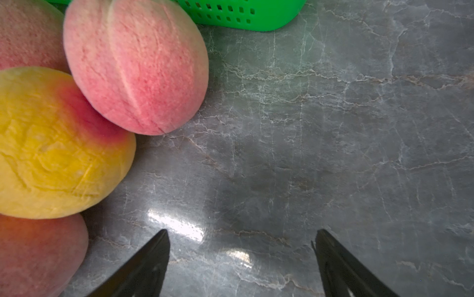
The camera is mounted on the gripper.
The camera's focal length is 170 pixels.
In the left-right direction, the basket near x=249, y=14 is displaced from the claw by 0.005 meters to the right.
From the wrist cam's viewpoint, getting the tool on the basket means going up.
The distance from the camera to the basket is 0.114 meters.
